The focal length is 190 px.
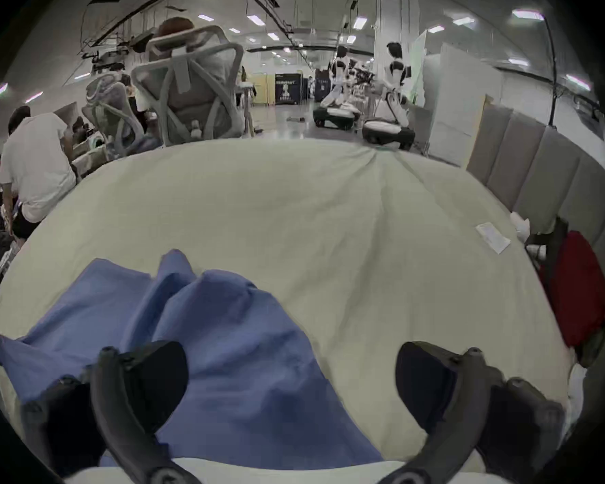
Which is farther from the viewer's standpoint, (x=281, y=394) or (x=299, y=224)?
(x=299, y=224)

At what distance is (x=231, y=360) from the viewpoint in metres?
0.134

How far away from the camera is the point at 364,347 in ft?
0.515

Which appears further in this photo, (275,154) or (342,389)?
(275,154)

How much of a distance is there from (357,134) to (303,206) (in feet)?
10.197

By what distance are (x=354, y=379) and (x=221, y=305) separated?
0.453ft

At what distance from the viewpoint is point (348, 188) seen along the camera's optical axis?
374 mm

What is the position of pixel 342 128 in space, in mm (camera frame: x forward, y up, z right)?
(2895, 1926, 684)

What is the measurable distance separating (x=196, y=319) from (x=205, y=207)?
0.219 metres

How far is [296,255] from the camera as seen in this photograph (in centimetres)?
23.9

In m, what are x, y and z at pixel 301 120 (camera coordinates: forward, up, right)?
(3.479, 2.469, -0.004)

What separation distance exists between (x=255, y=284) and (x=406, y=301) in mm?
171

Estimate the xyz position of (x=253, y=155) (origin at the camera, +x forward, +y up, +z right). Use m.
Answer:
(0.513, 0.252, -0.139)

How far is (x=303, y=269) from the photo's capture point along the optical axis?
0.223m

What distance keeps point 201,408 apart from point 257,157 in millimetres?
536

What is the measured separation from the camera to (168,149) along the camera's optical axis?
66.3cm

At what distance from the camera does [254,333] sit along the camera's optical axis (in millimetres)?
153

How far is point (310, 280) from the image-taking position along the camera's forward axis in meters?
0.211

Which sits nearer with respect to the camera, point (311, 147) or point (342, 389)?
point (342, 389)

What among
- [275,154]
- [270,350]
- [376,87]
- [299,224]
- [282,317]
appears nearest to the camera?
[270,350]

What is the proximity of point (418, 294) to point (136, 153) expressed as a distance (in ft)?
6.191

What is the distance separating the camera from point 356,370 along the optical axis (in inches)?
5.59

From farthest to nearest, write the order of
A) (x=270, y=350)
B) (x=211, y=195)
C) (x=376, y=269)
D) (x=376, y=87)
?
1. (x=376, y=87)
2. (x=211, y=195)
3. (x=376, y=269)
4. (x=270, y=350)
